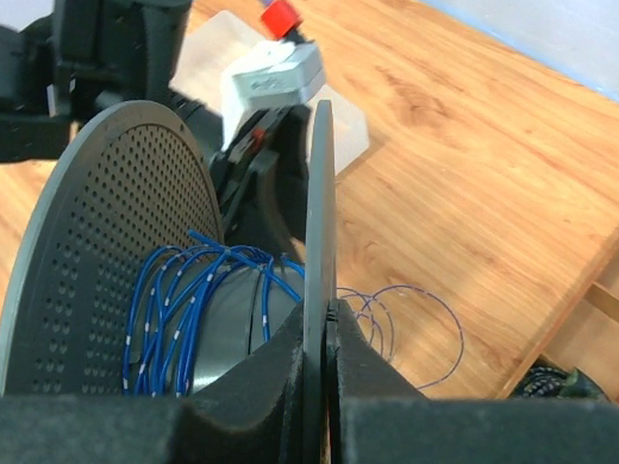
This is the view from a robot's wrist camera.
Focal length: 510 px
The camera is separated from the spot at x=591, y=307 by 48.9 cm.
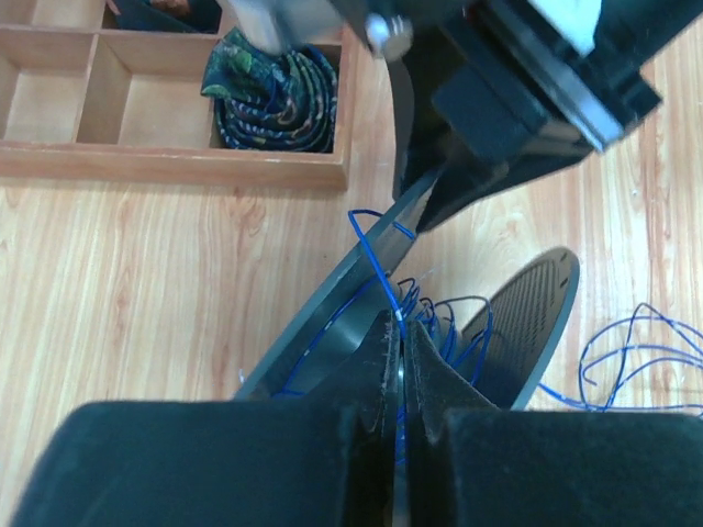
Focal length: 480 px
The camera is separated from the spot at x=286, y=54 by 31.2 cm.
